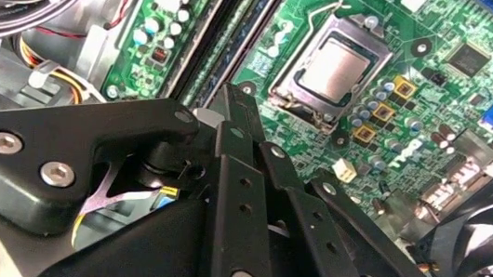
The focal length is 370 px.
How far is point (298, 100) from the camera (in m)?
0.234
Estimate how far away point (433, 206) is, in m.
0.268
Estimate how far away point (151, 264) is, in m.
0.069
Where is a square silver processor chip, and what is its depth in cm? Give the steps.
Location: (336, 66)
Opposite edges: (318, 94), (348, 47)
Size in pixels = sqrt((348 - 318)^2 + (94 - 47)^2) = 56 px
True size ≈ 3.2 cm
Depth = focal length * true size / size in pixels = 370 * 3.2 / 56 = 21.1 cm
